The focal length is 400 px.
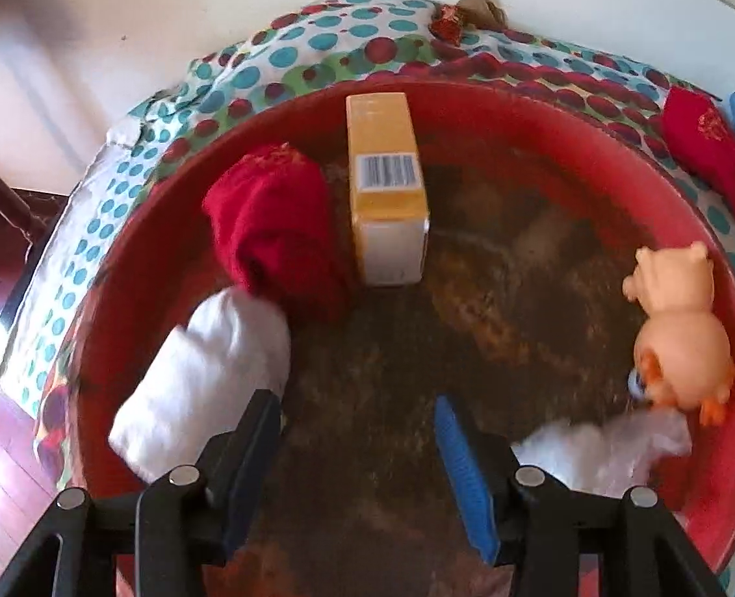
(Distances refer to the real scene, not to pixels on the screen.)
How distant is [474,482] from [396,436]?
3.29 inches

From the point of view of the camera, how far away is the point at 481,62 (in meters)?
0.276

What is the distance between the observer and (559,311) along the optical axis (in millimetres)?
180

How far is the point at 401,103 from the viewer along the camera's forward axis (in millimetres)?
181

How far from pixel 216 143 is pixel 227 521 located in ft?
0.632

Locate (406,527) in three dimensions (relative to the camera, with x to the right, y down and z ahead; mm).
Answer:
(16, 92, 142)

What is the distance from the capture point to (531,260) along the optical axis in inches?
7.61

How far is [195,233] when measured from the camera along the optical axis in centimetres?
20.4

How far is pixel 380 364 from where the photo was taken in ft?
0.575

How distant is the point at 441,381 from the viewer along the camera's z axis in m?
0.169

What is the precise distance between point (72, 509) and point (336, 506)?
111mm

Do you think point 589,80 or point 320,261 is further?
point 589,80

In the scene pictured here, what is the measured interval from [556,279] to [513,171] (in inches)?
2.99

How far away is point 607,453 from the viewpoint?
11.4 cm

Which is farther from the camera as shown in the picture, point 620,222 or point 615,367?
point 620,222

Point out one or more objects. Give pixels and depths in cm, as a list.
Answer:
- red pouch [275,227]: 14.2 cm
- orange box [386,188]: 15.5 cm
- orange pig toy [678,325]: 12.9 cm
- white crumpled bag [604,451]: 11.5 cm
- white roll [204,370]: 12.8 cm

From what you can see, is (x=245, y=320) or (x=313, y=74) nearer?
(x=245, y=320)

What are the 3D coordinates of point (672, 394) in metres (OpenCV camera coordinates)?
(0.125, 0.040, 0.125)
